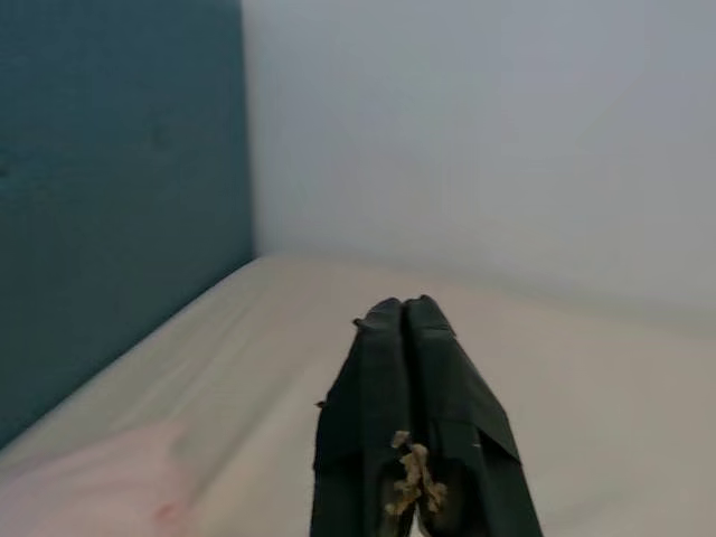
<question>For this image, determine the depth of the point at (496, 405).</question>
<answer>Around 7.4 cm</answer>
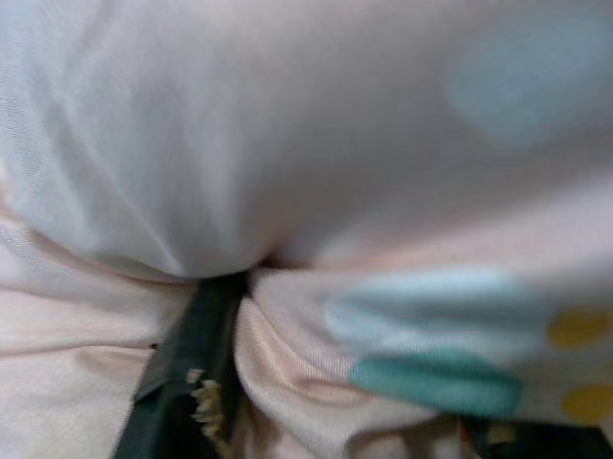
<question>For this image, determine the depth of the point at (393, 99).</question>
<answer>Around 7.4 cm</answer>
